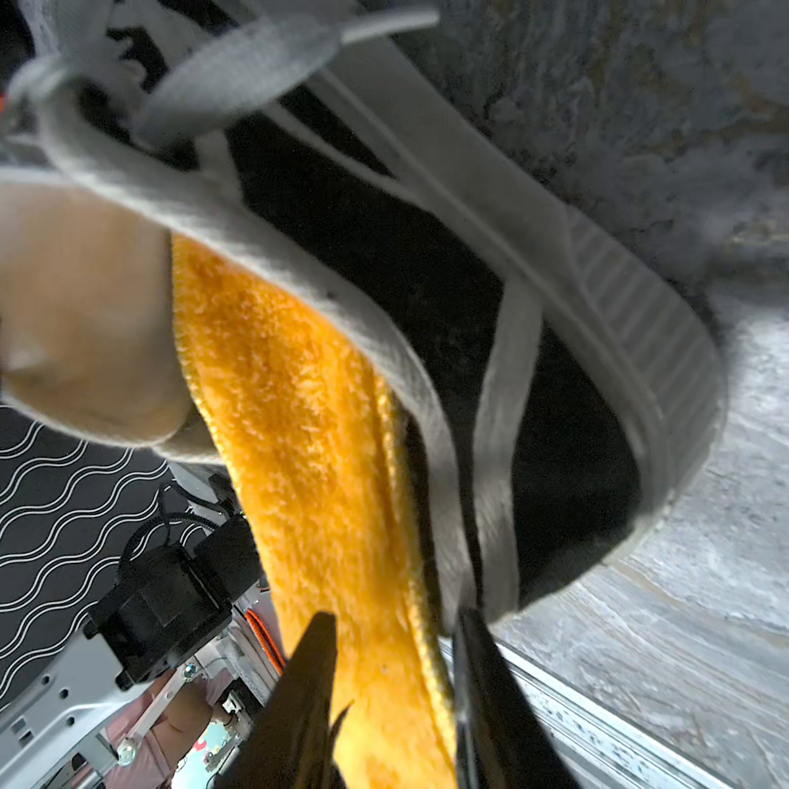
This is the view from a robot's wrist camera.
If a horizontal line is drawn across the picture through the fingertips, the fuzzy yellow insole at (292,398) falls above it.
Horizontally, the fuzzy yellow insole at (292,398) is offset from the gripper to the left.
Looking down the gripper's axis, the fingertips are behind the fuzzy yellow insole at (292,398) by 2 cm.
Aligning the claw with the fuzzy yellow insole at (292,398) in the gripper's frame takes 2 cm to the left and 4 cm up.
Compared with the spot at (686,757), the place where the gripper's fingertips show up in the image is higher.
